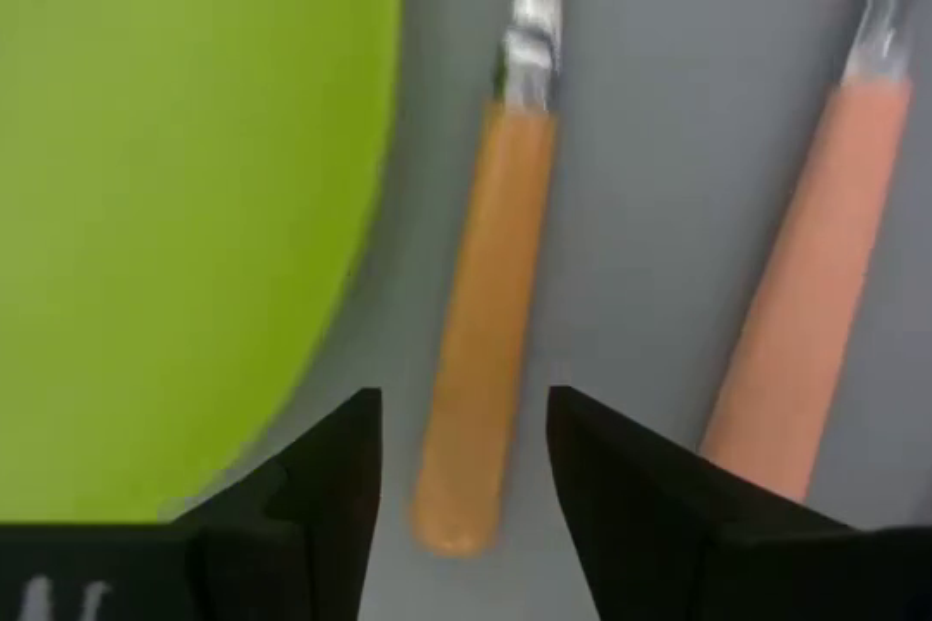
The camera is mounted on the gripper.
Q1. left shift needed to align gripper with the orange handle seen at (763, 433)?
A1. no

